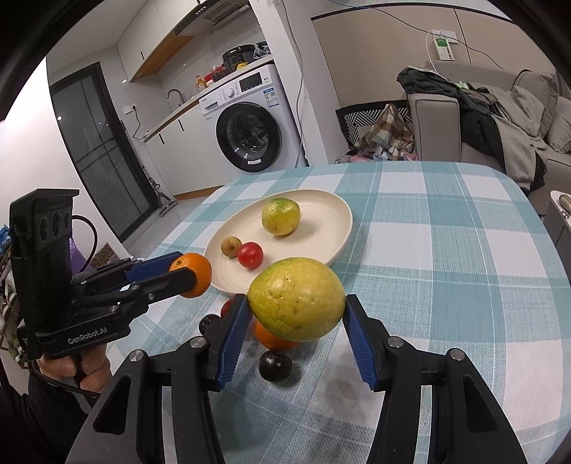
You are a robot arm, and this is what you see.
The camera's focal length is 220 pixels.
Camera-to-surface at [448, 105] range?
1: 0.52 metres
2: 0.30 metres
1
Give me the depth of the surface at [326, 114].
1: 1.14 metres
2: 0.62 metres
1
distance from camera to the surface at [429, 293]?
1: 0.17 metres
2: 0.09 metres
1
Looking at this photo, would you say the surface at [354, 347] is nearer to the camera than the surface at [166, 246]?
1: Yes
2: No
1
distance camera the surface at [239, 252]
1: 0.25 metres
2: 0.38 metres
1
Estimate the true distance between the surface at [448, 105] and the surface at [166, 246].
1: 0.98 metres
2: 0.70 metres
1
